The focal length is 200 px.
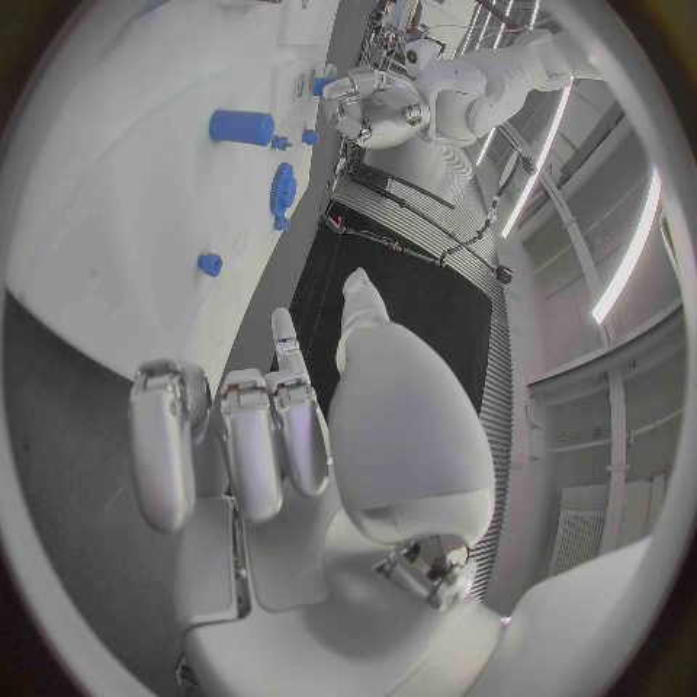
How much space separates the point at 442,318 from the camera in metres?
1.111

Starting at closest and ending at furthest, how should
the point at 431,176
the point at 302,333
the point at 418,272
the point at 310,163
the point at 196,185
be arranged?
the point at 196,185 < the point at 310,163 < the point at 431,176 < the point at 302,333 < the point at 418,272

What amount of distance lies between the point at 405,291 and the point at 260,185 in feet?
3.330

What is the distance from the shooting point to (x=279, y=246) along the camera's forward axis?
333 millimetres

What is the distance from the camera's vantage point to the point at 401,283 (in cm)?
107.9

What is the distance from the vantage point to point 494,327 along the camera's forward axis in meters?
1.324

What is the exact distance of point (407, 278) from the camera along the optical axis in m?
1.093

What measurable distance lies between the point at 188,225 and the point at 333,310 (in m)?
0.889

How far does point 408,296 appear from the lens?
1.077 meters

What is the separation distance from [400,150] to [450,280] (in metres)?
0.804

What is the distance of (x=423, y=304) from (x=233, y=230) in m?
1.111

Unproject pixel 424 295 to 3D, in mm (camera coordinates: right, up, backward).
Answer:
(495, 257, -1104)

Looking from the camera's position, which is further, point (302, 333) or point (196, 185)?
point (302, 333)

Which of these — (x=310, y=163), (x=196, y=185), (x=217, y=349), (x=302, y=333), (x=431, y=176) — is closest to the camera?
(x=196, y=185)

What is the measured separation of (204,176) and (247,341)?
9.81 inches

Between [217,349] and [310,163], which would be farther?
[310,163]

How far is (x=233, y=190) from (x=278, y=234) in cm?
17.5

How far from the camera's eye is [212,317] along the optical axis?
17.1 centimetres

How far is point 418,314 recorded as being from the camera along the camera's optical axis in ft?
3.529

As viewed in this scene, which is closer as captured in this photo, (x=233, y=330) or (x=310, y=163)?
(x=233, y=330)

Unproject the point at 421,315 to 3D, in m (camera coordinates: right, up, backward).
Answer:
(0.461, 0.153, -1.079)

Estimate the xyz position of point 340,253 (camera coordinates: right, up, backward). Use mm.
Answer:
(-11, 417, -1022)

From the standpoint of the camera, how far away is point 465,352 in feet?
3.696
